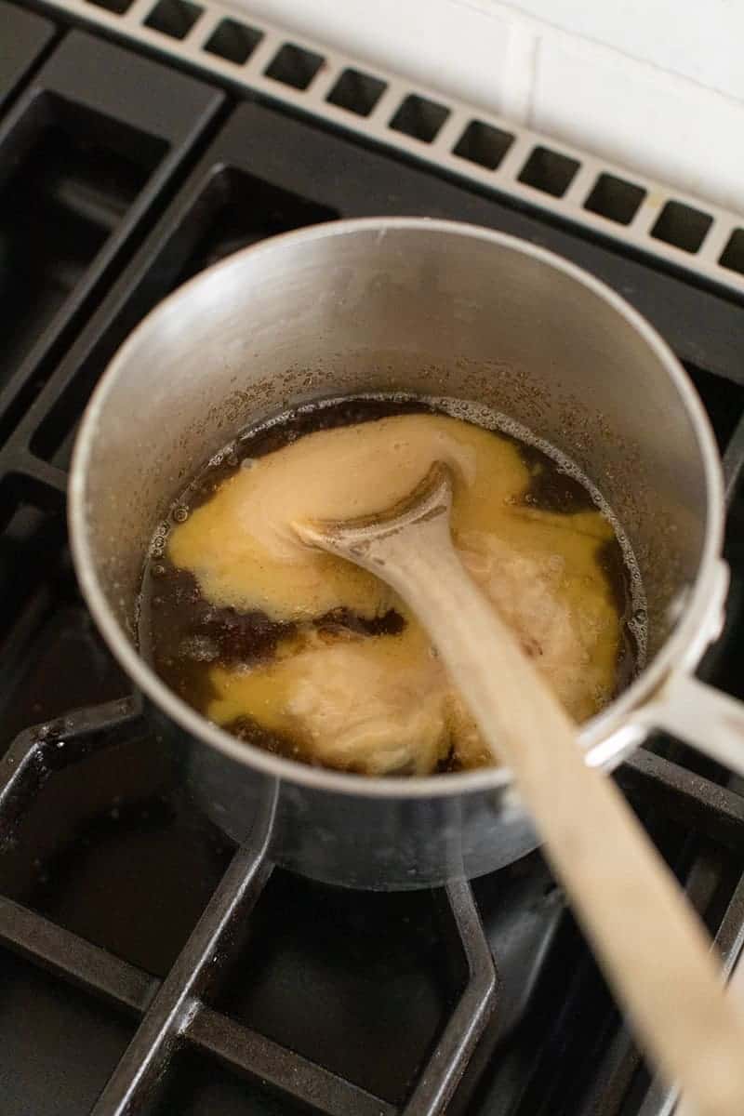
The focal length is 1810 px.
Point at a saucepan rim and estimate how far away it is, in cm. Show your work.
Location: (327, 780)
Edges: (73, 525), (715, 557)
Size in pixels = √((715 − 73)² + (557 − 525)²) = 643 px
Real size ≈ 16.3 cm
Distance from the camera = focal length × real size / size in pixels = 1810 × 16.3 / 643 = 45.9 cm
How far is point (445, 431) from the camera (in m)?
0.603
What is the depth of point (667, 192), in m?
0.632
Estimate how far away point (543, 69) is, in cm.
62.7
